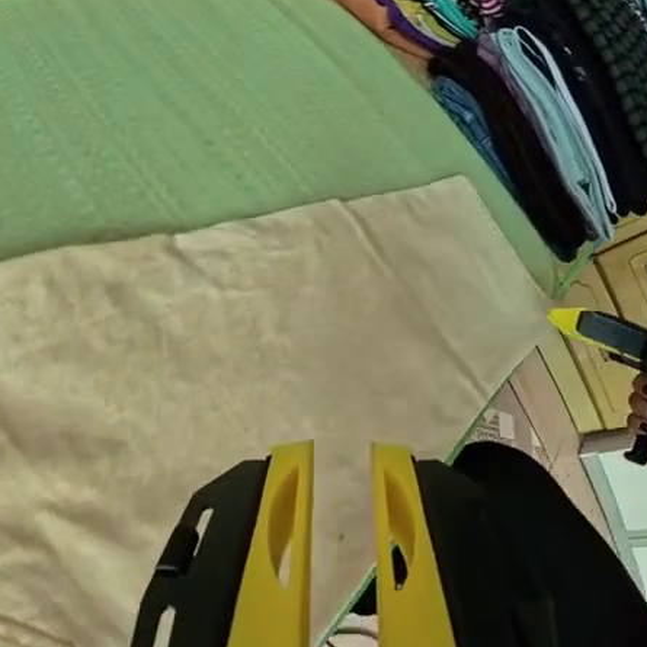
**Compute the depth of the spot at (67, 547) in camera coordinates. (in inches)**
Roughly 7.0 inches.

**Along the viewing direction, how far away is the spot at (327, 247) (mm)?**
I'd estimate 368 millimetres.

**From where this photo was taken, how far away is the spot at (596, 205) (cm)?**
About 63.3 centimetres.

